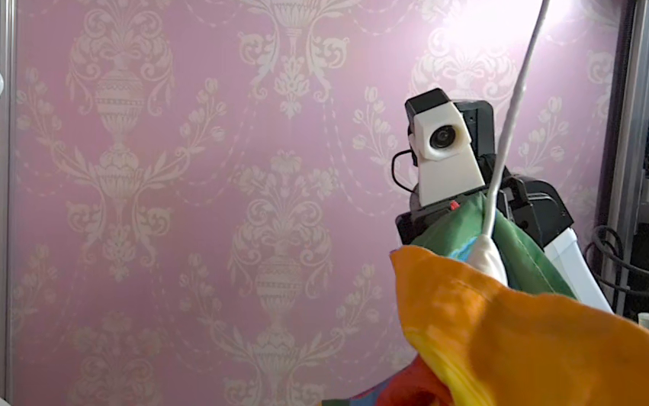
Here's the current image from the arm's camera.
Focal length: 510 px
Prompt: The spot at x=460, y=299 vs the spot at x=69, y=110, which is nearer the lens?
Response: Closer: the spot at x=460, y=299

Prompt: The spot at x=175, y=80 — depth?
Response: 0.805 m from the camera.

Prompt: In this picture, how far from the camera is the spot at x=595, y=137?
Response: Close to 0.896 m.

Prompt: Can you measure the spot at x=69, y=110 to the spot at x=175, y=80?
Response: approx 0.183 m

